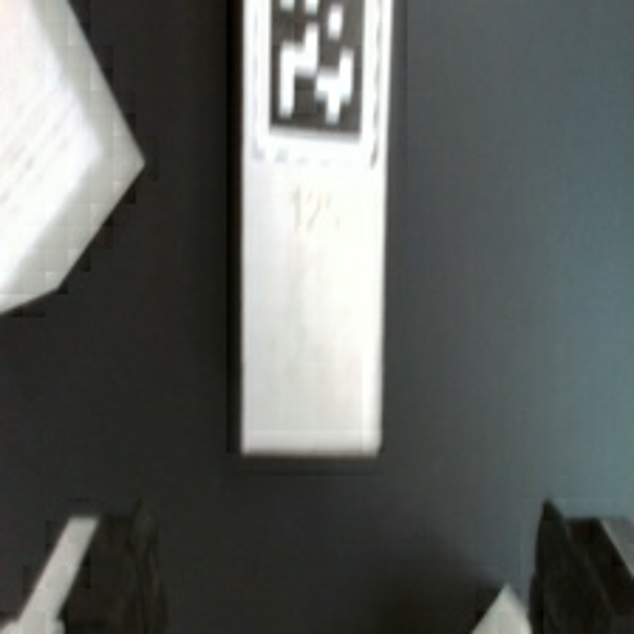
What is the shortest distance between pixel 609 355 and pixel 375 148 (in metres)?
0.094

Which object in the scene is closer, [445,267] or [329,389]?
[329,389]

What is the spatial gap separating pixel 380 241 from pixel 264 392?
31 mm

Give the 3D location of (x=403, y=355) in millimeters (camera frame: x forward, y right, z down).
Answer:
(131, 24, 7)

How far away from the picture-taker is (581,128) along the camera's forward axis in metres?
0.132

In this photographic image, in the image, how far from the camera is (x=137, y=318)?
12.2 cm

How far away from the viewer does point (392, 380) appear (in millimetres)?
131

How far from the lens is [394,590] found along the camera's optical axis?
136 millimetres

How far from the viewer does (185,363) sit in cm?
12.4

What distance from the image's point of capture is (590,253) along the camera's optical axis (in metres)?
0.136

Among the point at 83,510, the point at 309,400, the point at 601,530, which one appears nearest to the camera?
the point at 601,530

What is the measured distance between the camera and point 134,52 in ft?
0.383

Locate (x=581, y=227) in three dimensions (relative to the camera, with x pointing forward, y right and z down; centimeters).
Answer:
(13.5, 7.8, -1.4)

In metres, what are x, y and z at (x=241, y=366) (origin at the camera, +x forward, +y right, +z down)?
(0.096, -0.017, 0.007)

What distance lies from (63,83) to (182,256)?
41mm

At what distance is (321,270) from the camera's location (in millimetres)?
95

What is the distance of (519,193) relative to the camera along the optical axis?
5.19 inches

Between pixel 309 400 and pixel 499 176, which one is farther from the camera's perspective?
pixel 499 176

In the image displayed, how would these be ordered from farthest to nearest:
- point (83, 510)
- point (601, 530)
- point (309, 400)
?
point (83, 510)
point (309, 400)
point (601, 530)

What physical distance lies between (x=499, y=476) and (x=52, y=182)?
12.6 cm

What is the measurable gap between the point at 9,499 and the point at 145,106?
0.071 m

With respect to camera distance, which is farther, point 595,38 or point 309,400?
point 595,38

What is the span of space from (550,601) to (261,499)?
0.076 metres
